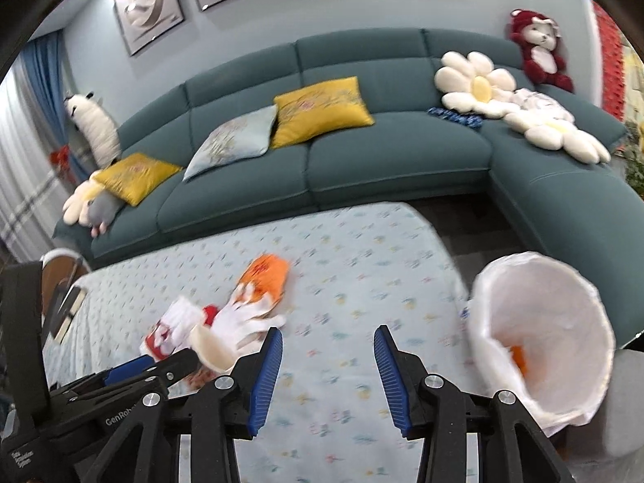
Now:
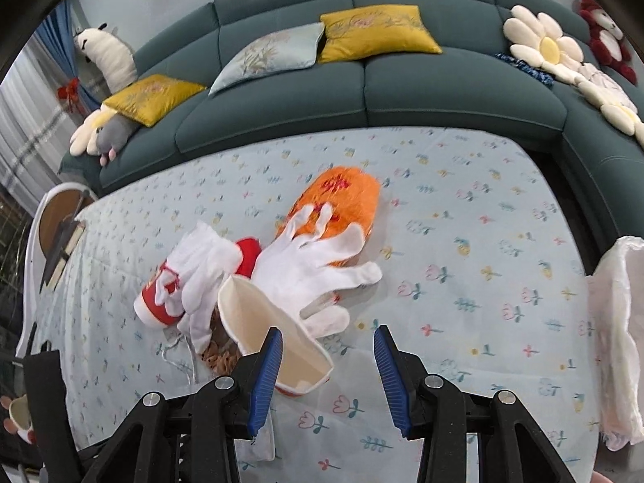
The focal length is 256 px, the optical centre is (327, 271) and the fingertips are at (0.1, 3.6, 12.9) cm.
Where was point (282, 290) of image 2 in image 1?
[226, 333]
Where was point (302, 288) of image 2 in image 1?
[237, 331]
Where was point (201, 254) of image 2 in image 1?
[182, 315]
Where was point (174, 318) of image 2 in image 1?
[166, 354]
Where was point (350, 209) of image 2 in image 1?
[268, 283]
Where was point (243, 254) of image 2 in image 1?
[207, 314]
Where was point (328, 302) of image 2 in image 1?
[253, 339]
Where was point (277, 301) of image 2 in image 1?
[224, 339]
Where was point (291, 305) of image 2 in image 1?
[231, 341]
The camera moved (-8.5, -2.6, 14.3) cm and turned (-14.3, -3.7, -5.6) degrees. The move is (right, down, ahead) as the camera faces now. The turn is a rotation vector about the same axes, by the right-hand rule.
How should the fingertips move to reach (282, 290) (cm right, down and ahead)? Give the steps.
Same point in image 1: (226, 333)
Lens distortion: too large to triangulate
Depth by eye ≈ 18.7 cm
Right of the camera = (x − centre x) × depth / focal length = (282 − 327) × 18.7 / 256 = -3.3 cm
Down from the camera = (y − centre y) × depth / focal length = (290 − 271) × 18.7 / 256 = 1.4 cm
From the fingertips = (right, down, depth) − fingertips = (-3.3, 1.4, 18.7) − (0.1, 3.6, 12.9) = (-3.4, -2.2, 5.8) cm
If I closed now, would that point be between the fingertips? no
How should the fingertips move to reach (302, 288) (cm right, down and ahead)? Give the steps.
Same point in image 1: (237, 331)
Lens distortion: too large to triangulate
Depth by eye ≈ 19.1 cm
Right of the camera = (x − centre x) × depth / focal length = (302 − 327) × 19.1 / 256 = -1.9 cm
Down from the camera = (y − centre y) × depth / focal length = (288 − 271) × 19.1 / 256 = 1.3 cm
From the fingertips = (right, down, depth) − fingertips = (-1.9, 1.3, 19.1) − (0.1, 3.6, 12.9) = (-2.0, -2.3, 6.2) cm
If I closed now, would that point be between the fingertips? no
